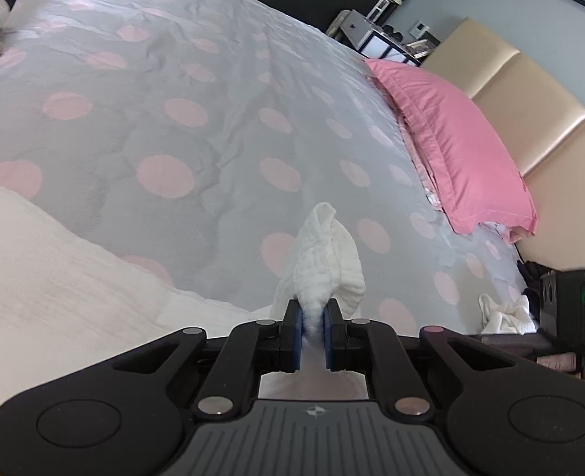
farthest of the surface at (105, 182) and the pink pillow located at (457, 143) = The pink pillow located at (457, 143).
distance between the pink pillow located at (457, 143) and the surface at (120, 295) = 89.4 cm.
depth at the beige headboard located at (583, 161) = 76.7 cm.
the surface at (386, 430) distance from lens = 5.2 cm.
